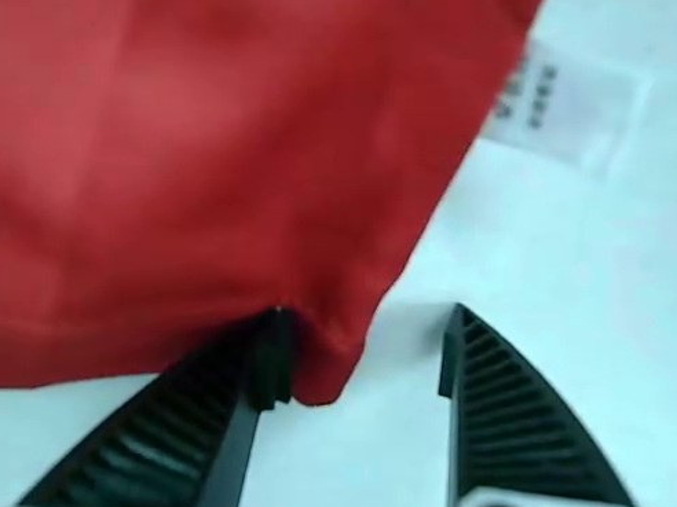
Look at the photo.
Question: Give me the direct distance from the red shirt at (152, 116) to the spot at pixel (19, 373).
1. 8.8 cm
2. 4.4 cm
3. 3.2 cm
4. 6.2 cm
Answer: 4

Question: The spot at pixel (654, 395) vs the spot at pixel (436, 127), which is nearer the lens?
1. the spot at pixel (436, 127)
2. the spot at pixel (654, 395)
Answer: 1

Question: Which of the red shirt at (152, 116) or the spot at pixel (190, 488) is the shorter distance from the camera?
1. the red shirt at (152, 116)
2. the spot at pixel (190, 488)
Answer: 2

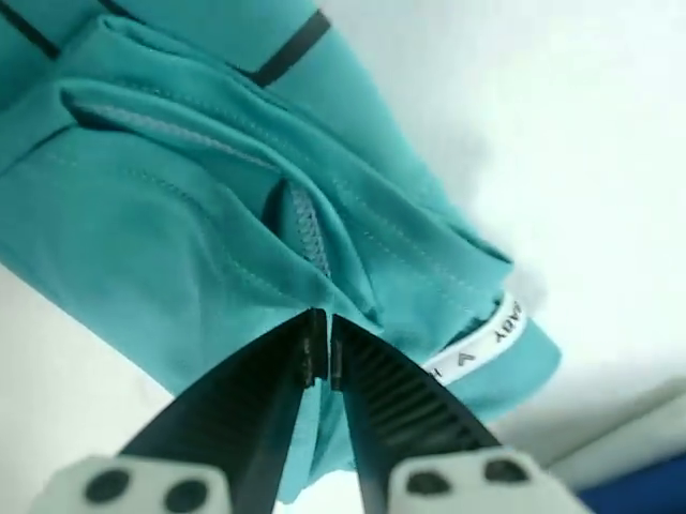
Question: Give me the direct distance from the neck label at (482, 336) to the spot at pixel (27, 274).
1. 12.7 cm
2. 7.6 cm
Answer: 1

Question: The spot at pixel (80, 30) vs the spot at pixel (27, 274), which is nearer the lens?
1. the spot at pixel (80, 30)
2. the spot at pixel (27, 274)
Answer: 1

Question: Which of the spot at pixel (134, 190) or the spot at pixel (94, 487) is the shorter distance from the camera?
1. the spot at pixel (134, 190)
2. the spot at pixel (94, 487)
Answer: 2

